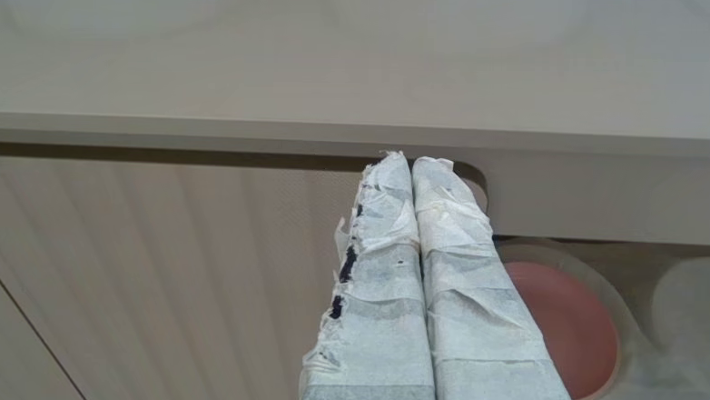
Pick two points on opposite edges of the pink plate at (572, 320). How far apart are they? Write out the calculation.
Real size ≈ 17.6 cm
Opposite edges: (544, 265), (607, 388)
Apparent size = √((607 - 544)² + (388 - 265)²) = 138 px
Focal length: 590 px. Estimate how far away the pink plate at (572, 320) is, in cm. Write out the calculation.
Distance = focal length × real size / apparent size = 590 × 17.6 / 138 = 75.2 cm
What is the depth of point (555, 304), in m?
0.789
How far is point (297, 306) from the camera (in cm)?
49.4
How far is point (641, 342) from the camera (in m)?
0.744
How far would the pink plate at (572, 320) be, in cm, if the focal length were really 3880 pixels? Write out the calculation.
Distance = focal length × real size / apparent size = 3880 × 17.6 / 138 = 494.8 cm
